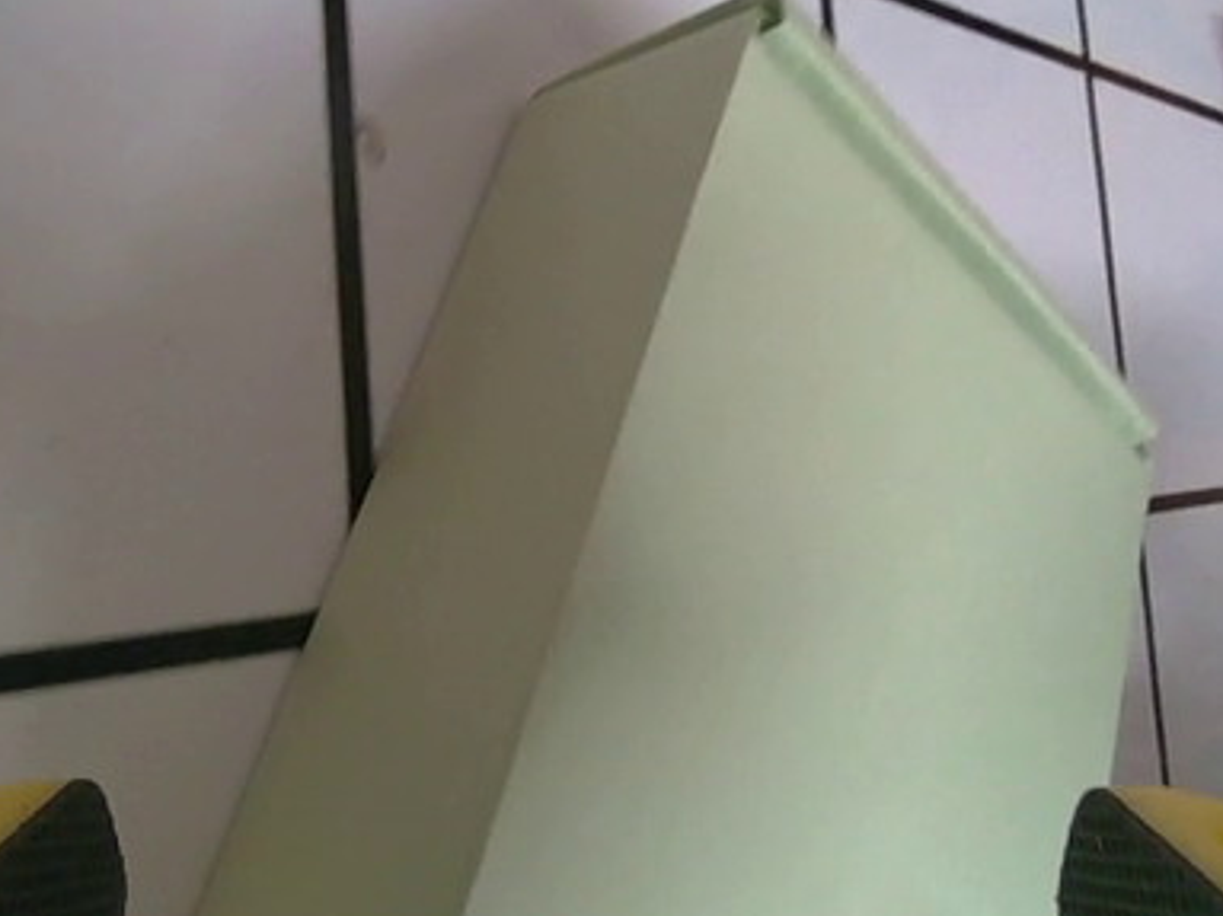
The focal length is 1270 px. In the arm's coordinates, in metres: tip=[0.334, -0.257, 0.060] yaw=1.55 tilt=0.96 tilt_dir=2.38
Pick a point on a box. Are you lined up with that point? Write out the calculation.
Box: at (771, 665)
Where the gripper would land, going straight down: (447, 818)
Offset right in the picture ≈ 0.036 m
Offset up in the picture ≈ 0.012 m
Picture right, in the arm's axes = (cos(yaw), sin(yaw)) = (cos(1.55), sin(1.55)) = (0.021, 1.000)
Picture up, in the arm's axes = (-sin(yaw), cos(yaw)) = (-1.000, 0.021)
Move = offset right × picture right + offset up × picture up = 0.036 × (0.021, 1.000) + 0.012 × (-1.000, 0.021) = (-0.011, 0.036) m
Target = tip + move = (0.334, -0.257) + (-0.011, 0.036) = (0.323, -0.221) m
Length of the move = √((-0.011)² + 0.036²) = 0.038 m
Lined up (within 0.02 m)? 0.038 ≥ 0.02, so no
